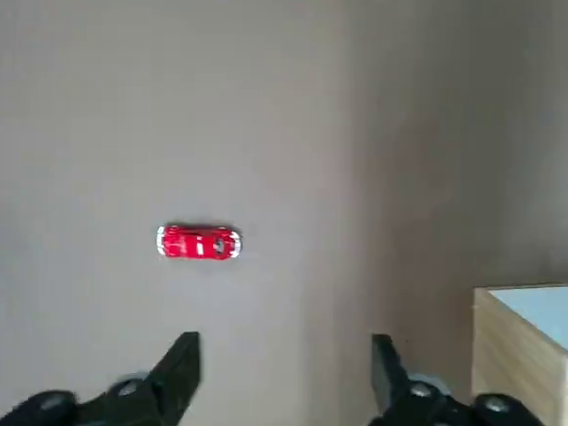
For alignment with the red toy car, the direction of travel is left.
The forward distance from the fingertips along the gripper's pointing direction to the red toy car is 37.7 centimeters.
